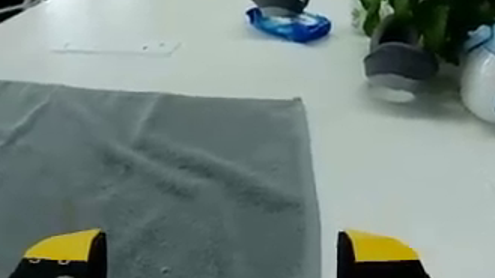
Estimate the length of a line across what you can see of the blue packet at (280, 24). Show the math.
Actual size ≈ 16.5 cm
Edge pixels: (250, 22), (330, 29)
Apparent size = √((330 − 250)² + (29 − 22)²) = 80 px
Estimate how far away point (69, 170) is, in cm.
30.8
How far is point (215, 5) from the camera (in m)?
0.84
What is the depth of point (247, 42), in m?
0.59
